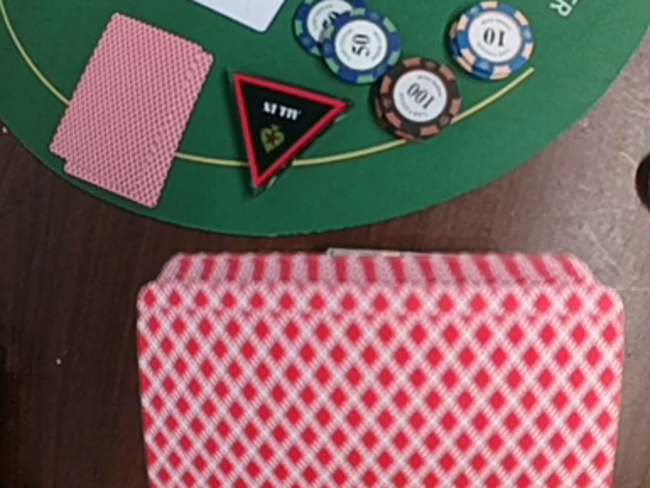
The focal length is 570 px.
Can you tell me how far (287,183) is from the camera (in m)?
0.290

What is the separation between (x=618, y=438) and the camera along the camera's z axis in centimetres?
27.8

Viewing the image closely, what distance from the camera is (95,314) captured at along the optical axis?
0.306 meters

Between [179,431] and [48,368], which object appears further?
[48,368]

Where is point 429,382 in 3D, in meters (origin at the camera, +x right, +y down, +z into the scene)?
(0.012, 0.017, 0.066)

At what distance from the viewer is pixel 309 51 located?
285 mm

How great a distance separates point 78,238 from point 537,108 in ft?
0.860

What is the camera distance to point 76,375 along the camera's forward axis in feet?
1.011

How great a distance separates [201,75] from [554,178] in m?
0.195

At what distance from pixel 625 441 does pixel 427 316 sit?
0.283 m

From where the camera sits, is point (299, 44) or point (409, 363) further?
point (299, 44)

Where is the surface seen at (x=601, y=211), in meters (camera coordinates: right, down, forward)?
(0.147, -0.017, 0.277)

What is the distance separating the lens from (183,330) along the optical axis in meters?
0.072

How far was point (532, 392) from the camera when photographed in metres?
0.064

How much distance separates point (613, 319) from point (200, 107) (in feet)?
0.874

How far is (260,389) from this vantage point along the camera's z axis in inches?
2.75

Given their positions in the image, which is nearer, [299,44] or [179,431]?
[179,431]
